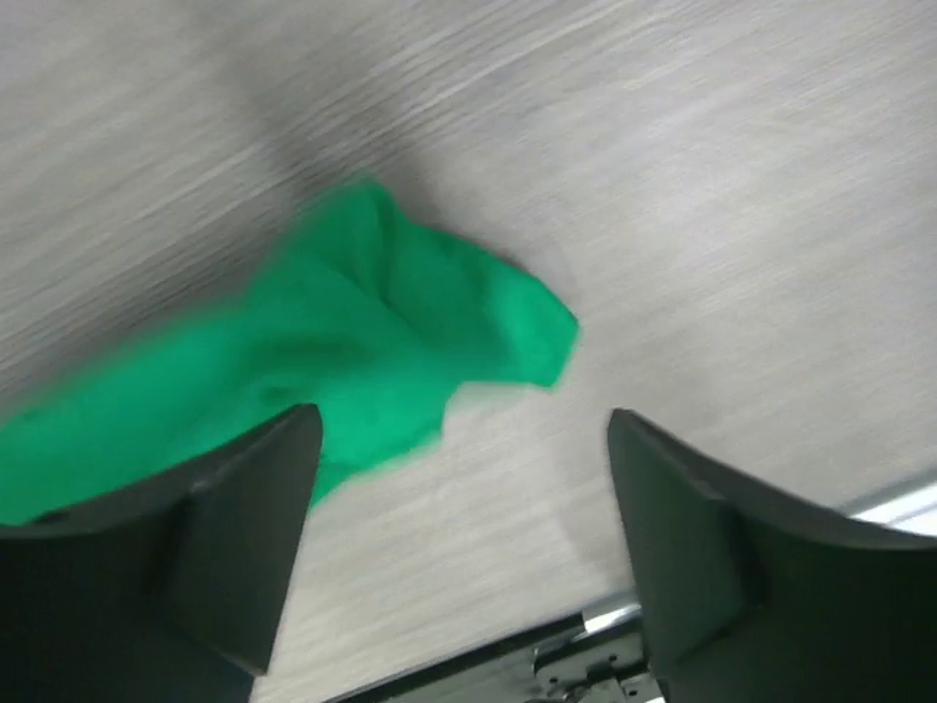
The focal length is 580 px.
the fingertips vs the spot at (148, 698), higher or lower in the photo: higher
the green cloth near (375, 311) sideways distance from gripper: left: 38 mm
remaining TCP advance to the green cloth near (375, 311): 85 mm
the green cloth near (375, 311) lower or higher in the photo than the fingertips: higher
